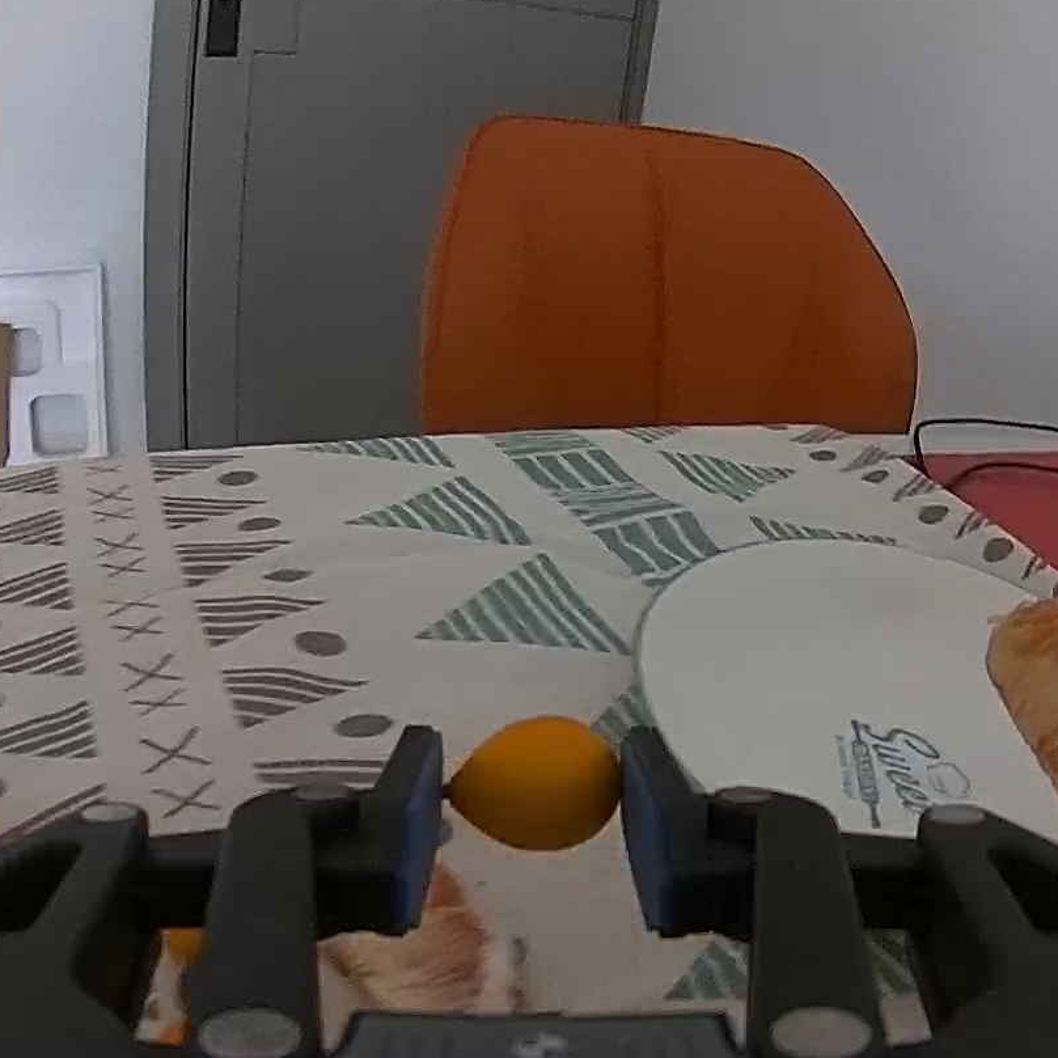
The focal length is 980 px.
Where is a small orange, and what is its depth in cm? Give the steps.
Position in the image: (536, 782)
Opposite edges: (491, 736), (591, 836)
Span in pixels = sqrt((591 - 491)^2 + (836 - 736)^2) = 141 px
Actual span ≈ 2.1 cm
Depth = focal length * actual span / span in pixels = 980 * 2.1 / 141 = 14.6 cm
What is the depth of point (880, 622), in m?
0.370
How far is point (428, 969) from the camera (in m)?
0.212
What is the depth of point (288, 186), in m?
1.533
